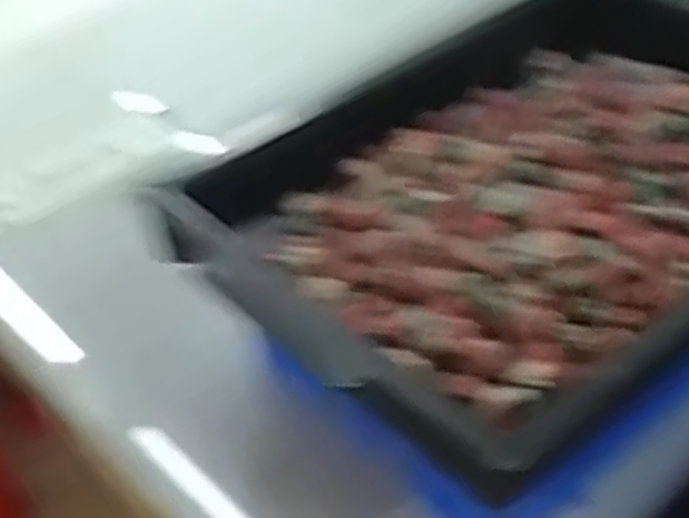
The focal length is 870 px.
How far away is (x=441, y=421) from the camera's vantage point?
374 mm

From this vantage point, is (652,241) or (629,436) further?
(629,436)

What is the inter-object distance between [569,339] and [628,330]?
0.029m

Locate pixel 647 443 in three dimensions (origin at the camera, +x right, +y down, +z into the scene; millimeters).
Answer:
(181, 110, 511)

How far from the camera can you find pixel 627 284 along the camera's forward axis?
1.393 feet

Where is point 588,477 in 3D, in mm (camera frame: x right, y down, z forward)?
(155, 139, 542)

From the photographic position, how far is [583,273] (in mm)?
432

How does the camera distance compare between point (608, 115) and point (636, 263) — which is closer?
point (636, 263)

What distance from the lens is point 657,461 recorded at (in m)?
0.509

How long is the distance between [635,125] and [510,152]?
81 mm

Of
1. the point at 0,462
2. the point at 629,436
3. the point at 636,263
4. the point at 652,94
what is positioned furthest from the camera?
the point at 0,462

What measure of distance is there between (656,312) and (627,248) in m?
0.039

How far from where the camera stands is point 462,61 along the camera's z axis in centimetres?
62.8

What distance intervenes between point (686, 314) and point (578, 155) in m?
0.149

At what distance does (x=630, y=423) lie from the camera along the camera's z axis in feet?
1.692

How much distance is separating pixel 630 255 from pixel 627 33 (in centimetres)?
26.5

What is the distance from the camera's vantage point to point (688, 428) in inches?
19.28

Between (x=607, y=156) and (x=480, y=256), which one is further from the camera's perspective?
(x=607, y=156)

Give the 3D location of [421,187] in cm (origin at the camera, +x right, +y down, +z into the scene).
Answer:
(4.6, -4.1, 52.6)

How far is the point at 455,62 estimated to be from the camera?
626 mm

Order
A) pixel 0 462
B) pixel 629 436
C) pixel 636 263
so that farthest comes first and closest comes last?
pixel 0 462 → pixel 629 436 → pixel 636 263

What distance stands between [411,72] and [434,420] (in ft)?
1.042

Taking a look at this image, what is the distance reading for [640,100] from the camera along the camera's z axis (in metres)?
0.569
